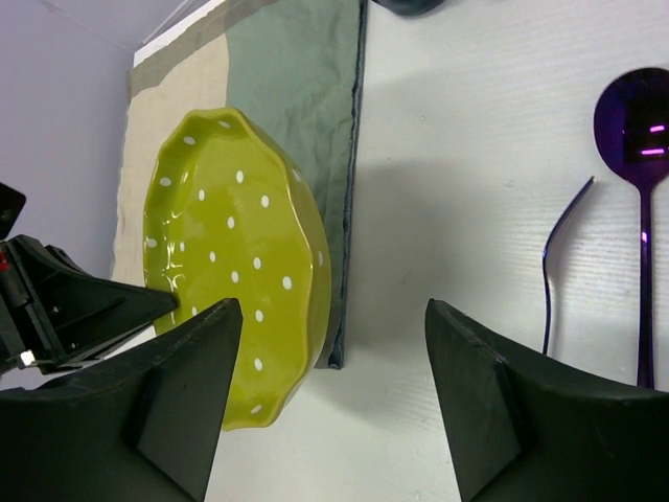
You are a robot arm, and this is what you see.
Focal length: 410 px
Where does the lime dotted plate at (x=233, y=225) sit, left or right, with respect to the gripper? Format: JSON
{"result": "left"}
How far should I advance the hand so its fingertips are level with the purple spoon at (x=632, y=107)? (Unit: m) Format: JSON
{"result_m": 0.094}
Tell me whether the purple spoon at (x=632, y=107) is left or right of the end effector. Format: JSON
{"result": "right"}
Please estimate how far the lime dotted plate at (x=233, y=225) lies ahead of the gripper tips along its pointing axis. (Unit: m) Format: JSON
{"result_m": 0.095}
